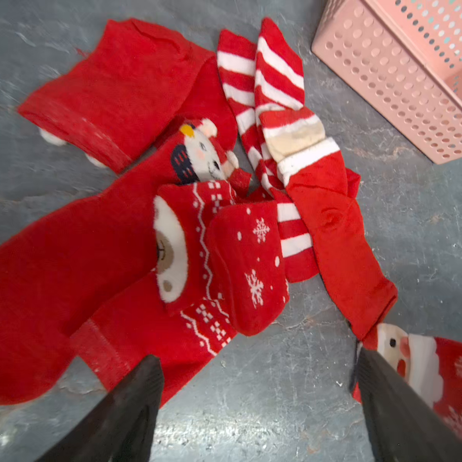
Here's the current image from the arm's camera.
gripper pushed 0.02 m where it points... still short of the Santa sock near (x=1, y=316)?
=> yes
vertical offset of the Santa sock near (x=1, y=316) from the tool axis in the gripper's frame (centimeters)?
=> 2.3 cm down
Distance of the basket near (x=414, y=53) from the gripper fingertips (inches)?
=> ~13.2 in
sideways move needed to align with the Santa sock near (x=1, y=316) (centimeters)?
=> 14.7 cm left
